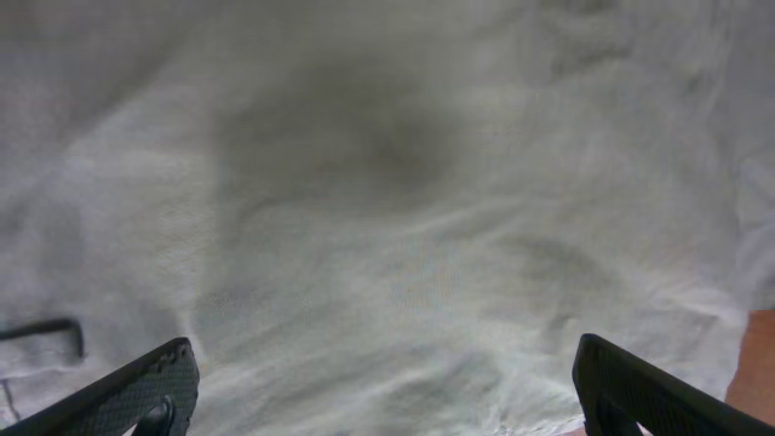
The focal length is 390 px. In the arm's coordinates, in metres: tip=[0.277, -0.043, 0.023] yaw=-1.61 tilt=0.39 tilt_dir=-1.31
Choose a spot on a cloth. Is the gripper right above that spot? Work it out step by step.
Cloth: pixel (378, 191)
Spot straight below the gripper: (344, 284)
Gap right in the image ~ 0.012 m
Gap up in the image ~ 0.030 m
Image right, in the arm's axes = (cos(yaw), sin(yaw)) = (cos(-1.61), sin(-1.61)) = (-0.039, -0.999)
Image up, in the arm's axes = (-sin(yaw), cos(yaw)) = (0.999, -0.039)
Move = gap right * image right + gap up * image up = 0.012 * (-0.039, -0.999) + 0.030 * (0.999, -0.039) = (0.030, -0.013) m
Target = tip + move = (0.277, -0.043) + (0.030, -0.013) = (0.307, -0.056) m
Distance to move = sqrt(0.030**2 + (-0.013)**2) = 0.033 m
Lined up (within 0.02 m)? 0.033 >= 0.02, so no
